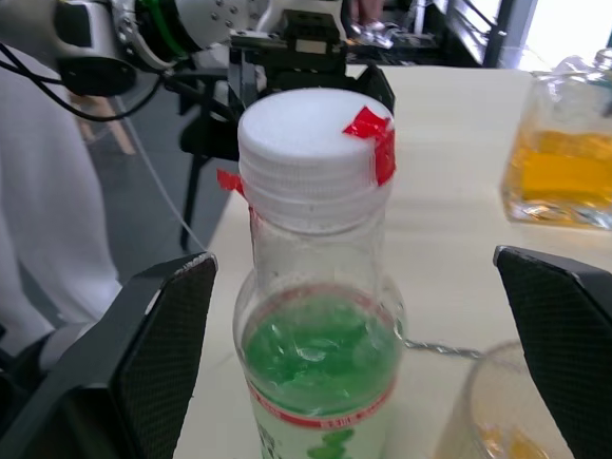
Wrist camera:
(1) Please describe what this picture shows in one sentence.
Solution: A clear bottle containing green liquid stands on a pale table between two black gripper fingers, with other clear containers and robotic equipment nearby.
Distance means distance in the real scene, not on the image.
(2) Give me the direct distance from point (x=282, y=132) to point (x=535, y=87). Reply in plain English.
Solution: A string stretched from point (x=282, y=132) to point (x=535, y=87) would measure 32.9 cm.
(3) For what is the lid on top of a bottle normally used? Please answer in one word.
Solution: Sealing
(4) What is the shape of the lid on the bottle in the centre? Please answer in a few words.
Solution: A short cylinder.
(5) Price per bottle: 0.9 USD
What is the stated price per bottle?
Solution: The stated price is 0.9 USD per bottle.
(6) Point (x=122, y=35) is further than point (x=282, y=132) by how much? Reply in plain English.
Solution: The front-to-back separation from point (x=282, y=132) back to point (x=122, y=35) is 26.3 cm.
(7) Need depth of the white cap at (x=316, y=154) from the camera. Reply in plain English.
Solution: The white cap at (x=316, y=154) sits 8.8 cm from the camera.
